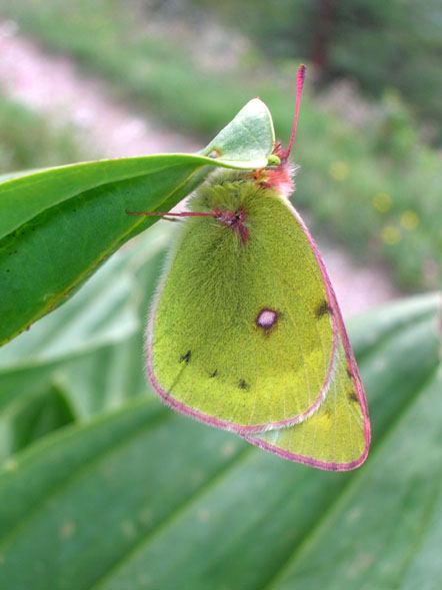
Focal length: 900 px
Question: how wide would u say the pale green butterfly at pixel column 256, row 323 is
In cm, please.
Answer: I'd estimate 1.5 centimetres.

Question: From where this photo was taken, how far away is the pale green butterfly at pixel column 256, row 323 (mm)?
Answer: Close to 71 millimetres.

